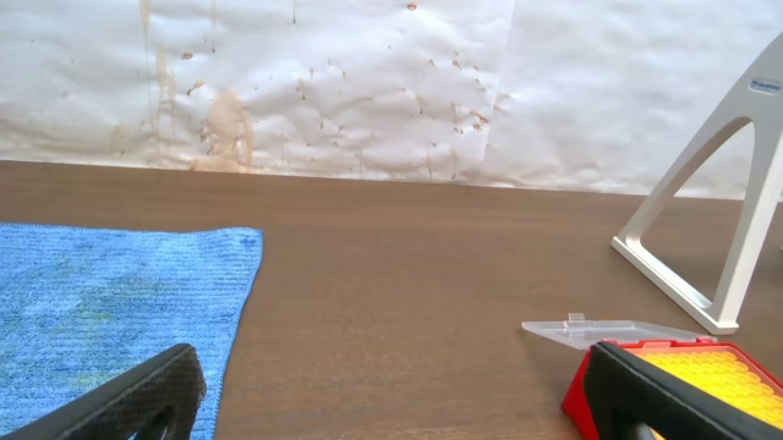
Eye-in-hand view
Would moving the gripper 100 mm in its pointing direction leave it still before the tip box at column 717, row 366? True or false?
True

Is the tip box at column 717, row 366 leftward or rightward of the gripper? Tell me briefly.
Hmm, right.

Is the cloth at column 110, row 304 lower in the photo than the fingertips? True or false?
False.

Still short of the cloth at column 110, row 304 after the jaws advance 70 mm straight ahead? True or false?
True

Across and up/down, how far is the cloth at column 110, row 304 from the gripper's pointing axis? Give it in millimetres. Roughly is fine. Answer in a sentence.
The sideways and vertical offset from the gripper's axis to the cloth at column 110, row 304 is 240 mm left and 135 mm down.

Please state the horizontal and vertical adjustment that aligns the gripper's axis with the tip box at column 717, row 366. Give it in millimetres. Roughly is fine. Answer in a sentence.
The gripper should go 223 mm right and 137 mm down.

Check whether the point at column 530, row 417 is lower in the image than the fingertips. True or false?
True.

